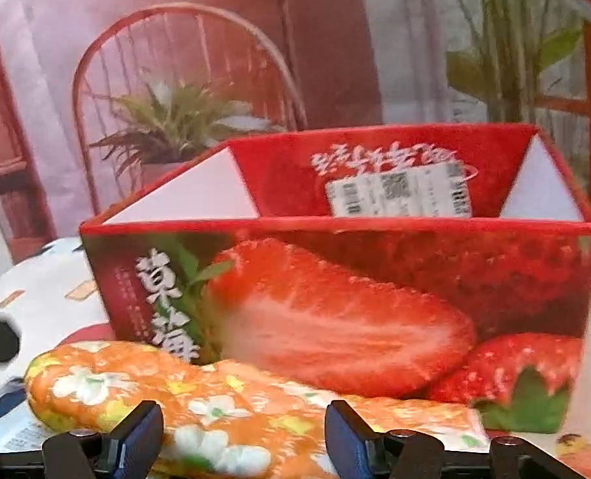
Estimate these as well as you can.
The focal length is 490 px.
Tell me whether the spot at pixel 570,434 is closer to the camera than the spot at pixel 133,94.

Yep.

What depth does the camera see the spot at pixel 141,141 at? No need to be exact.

31 in.

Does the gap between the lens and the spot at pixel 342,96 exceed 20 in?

Yep.

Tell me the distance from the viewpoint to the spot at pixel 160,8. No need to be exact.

26 in.

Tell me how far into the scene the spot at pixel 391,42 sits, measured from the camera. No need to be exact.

24 in.

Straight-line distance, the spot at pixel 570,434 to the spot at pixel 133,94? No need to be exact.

29 in.

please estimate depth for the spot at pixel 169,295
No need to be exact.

12 in.

